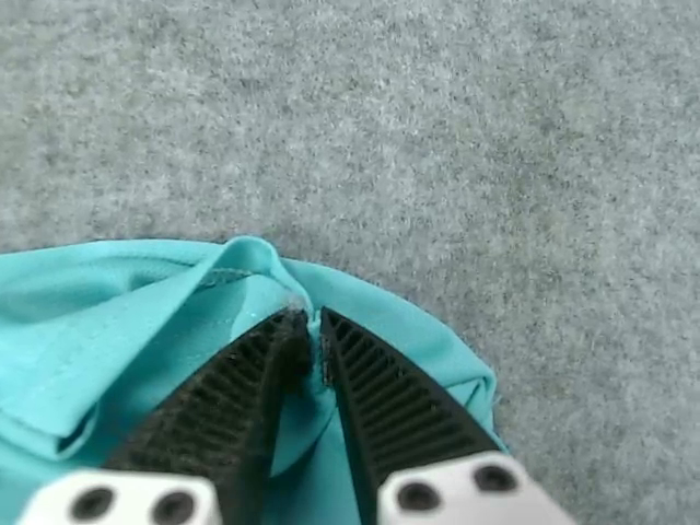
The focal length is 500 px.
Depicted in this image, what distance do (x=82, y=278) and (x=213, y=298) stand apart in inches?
1.28

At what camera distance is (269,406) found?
0.336 ft

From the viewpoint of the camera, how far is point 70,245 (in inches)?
5.06

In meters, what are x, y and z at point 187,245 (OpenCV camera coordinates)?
(-0.042, -0.003, 0.133)

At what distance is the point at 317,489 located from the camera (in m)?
0.131

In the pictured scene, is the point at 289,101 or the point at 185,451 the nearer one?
the point at 185,451

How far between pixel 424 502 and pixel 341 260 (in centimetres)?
8.5

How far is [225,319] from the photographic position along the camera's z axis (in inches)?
5.29

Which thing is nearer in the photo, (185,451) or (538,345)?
(185,451)

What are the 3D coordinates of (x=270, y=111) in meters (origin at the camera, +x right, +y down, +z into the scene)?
(-0.023, -0.045, 0.155)

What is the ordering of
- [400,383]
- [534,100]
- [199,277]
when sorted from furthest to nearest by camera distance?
[534,100] → [199,277] → [400,383]

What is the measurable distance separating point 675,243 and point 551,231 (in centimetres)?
4.9

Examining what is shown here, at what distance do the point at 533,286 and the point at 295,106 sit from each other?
0.096m

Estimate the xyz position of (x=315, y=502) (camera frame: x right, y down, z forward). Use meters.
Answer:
(-0.007, 0.065, 0.131)

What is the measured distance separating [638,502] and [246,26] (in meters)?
0.196

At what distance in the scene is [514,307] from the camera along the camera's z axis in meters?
0.161

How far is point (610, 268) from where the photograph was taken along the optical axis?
17.1 cm

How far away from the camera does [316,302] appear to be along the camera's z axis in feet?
0.458

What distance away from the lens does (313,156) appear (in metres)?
0.156

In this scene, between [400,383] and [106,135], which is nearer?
[400,383]

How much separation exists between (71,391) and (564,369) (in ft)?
0.466

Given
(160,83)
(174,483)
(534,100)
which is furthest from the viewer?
(534,100)

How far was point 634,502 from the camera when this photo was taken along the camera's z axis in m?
0.158
